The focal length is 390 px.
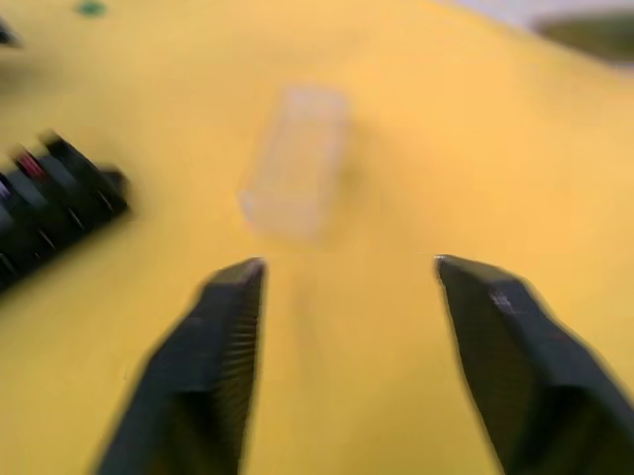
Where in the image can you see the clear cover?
(294, 161)

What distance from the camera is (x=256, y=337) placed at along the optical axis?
0.082 m

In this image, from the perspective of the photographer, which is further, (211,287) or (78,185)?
(78,185)

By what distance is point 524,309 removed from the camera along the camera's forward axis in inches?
2.69

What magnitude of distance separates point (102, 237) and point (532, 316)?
16.6 centimetres

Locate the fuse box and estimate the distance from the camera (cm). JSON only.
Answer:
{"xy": [51, 203], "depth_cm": 15.6}

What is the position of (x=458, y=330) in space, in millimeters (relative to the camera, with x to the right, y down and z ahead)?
(33, 22, 89)

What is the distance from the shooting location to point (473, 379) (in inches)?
3.17

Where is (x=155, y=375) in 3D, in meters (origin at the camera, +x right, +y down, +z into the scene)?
(-0.026, 0.023, 0.062)

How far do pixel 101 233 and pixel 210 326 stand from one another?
129 mm

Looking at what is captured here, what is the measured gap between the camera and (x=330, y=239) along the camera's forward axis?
0.151 meters

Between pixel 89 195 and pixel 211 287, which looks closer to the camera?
pixel 211 287

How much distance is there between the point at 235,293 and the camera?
7.4 centimetres

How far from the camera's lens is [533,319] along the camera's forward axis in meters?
0.066

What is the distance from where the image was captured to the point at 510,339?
2.57 inches

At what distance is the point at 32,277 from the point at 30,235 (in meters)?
0.018

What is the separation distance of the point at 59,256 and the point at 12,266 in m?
0.016

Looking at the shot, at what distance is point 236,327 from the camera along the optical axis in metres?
0.069
